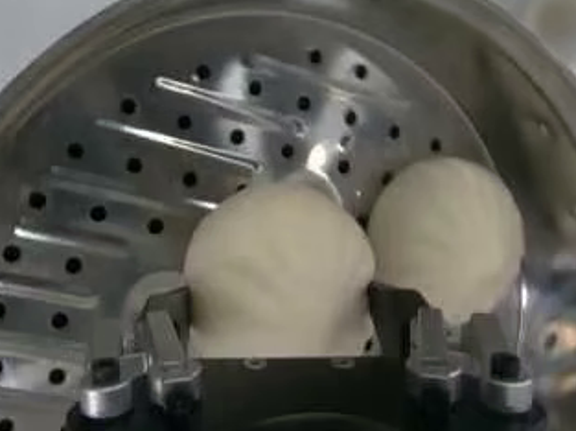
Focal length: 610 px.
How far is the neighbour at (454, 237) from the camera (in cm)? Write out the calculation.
Physical span ~ 6.8 cm
Opposite edges: (382, 194), (518, 275)
Span in the image = sqrt((518 - 382)**2 + (275 - 194)**2) = 158 px
Distance = focal length * physical span / span in the image = 610 * 6.8 / 158 = 26.3 cm
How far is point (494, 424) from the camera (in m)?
0.144
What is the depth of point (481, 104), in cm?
28.9
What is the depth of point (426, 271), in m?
0.262
